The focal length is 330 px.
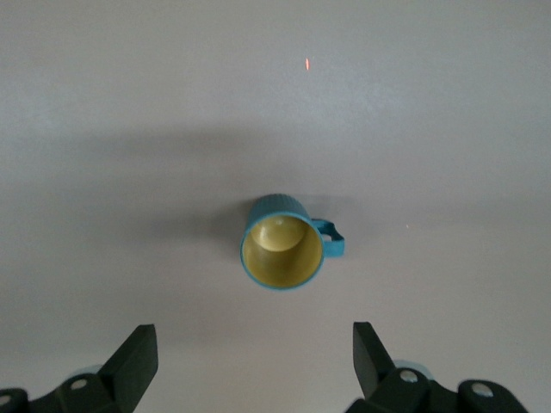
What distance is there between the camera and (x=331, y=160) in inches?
15.64

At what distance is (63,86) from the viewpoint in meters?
0.367

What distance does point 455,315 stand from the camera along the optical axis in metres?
0.458

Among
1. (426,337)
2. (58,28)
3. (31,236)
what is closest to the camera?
(58,28)

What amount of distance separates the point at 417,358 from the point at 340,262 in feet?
0.631

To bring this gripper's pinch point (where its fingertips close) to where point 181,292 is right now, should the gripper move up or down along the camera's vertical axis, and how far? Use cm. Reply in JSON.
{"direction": "down", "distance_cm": 5.1}

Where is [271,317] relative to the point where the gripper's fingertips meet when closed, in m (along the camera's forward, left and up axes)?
(0.286, -0.003, -0.089)

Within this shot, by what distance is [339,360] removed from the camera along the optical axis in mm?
471

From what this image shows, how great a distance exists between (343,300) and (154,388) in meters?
0.296

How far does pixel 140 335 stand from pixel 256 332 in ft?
1.121

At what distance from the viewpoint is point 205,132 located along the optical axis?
384mm

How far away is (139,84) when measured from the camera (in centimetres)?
36.9

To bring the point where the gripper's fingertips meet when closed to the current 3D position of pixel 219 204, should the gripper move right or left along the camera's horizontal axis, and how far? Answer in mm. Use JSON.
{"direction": "left", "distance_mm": 61}

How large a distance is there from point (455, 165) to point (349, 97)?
0.155 m

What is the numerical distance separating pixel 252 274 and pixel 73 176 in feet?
0.807

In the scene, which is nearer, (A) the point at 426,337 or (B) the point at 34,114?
(B) the point at 34,114

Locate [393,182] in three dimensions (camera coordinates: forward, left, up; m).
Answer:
(0.406, -0.141, 0.031)

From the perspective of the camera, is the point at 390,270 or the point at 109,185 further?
the point at 390,270

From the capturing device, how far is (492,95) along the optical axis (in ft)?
1.256

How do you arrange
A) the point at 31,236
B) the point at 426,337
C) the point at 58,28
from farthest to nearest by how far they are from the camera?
the point at 426,337 > the point at 31,236 > the point at 58,28

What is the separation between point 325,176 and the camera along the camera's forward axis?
1.319ft

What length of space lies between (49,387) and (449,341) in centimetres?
56.9

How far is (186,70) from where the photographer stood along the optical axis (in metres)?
0.367

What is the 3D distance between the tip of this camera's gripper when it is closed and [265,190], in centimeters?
25.4

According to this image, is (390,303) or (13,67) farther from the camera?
(390,303)

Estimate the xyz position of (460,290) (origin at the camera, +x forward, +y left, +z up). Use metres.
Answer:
(0.448, -0.247, -0.112)

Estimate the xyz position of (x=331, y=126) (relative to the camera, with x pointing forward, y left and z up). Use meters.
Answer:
(0.387, -0.062, 0.094)
